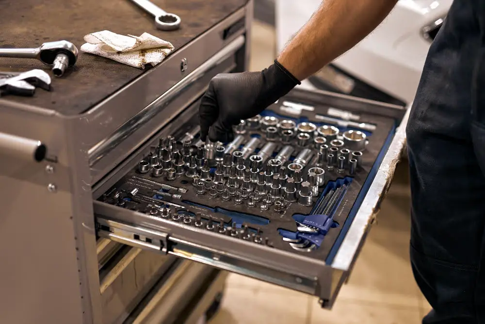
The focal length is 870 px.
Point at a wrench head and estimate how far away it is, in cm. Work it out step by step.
Location: (57, 49)
Endpoints: (40, 52), (77, 51)
Span in the image = √((77 − 40)² + (52 − 51)²) = 37 px
Real span ≈ 5.8 cm
Distance from the camera = focal length × real span / span in the image = 870 × 5.8 / 37 = 136.4 cm
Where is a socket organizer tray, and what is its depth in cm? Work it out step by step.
Location: (258, 186)
Endpoints: (98, 222), (379, 164)
Span in the image = √((379 − 98)² + (222 − 164)²) = 287 px
Real span ≈ 46.9 cm
Distance from the camera = focal length × real span / span in the image = 870 × 46.9 / 287 = 142.2 cm
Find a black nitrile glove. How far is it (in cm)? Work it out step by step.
Location: (240, 98)
Endpoints: (201, 124), (287, 70)
Span in the image = √((287 − 201)² + (124 − 70)²) = 102 px
Real span ≈ 17.0 cm
Distance from the camera = focal length × real span / span in the image = 870 × 17.0 / 102 = 145.0 cm
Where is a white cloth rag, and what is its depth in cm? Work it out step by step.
Location: (127, 48)
Endpoints: (83, 44), (171, 51)
Span in the image = √((171 − 83)² + (51 − 44)²) = 88 px
Real span ≈ 14.3 cm
Distance from the camera = focal length × real span / span in the image = 870 × 14.3 / 88 = 141.4 cm
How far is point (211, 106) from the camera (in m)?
1.480
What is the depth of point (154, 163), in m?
1.452
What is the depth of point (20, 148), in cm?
122.1
